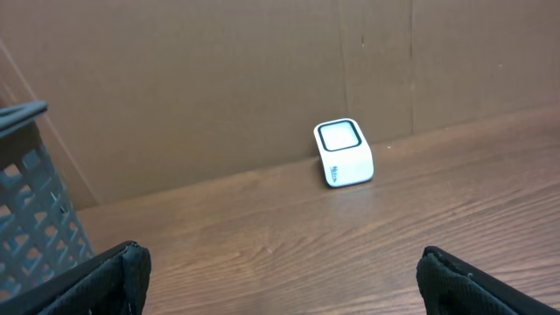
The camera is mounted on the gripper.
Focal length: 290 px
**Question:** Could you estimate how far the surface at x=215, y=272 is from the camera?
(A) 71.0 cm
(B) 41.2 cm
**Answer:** B

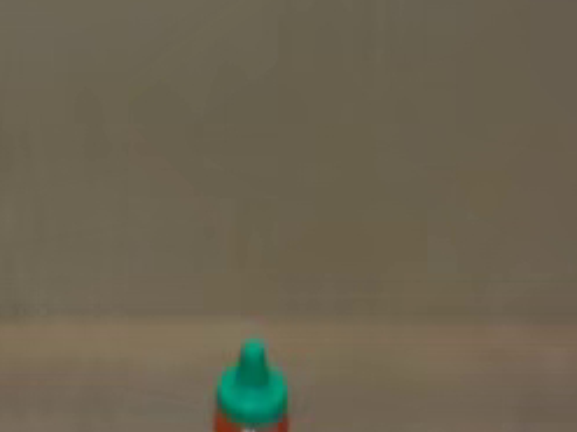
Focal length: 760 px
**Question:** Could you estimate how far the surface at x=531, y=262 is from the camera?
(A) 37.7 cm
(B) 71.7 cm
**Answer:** B

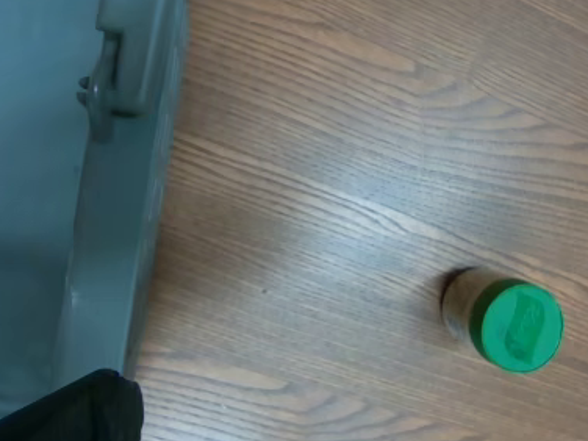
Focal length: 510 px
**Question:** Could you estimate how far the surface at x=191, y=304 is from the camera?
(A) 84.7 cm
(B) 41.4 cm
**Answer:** B

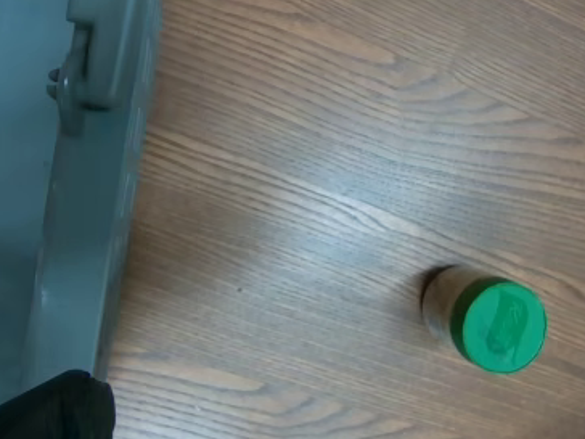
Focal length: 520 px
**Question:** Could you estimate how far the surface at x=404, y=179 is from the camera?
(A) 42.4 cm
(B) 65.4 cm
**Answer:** A

